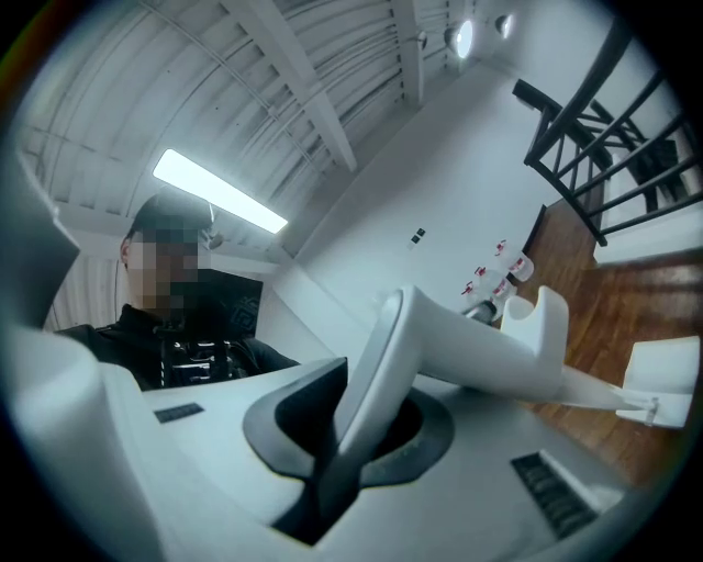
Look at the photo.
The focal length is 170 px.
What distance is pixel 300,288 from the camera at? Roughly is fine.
Around 2.3 m.
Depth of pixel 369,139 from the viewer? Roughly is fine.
Around 2.2 m.
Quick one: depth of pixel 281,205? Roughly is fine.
Around 2.1 m.
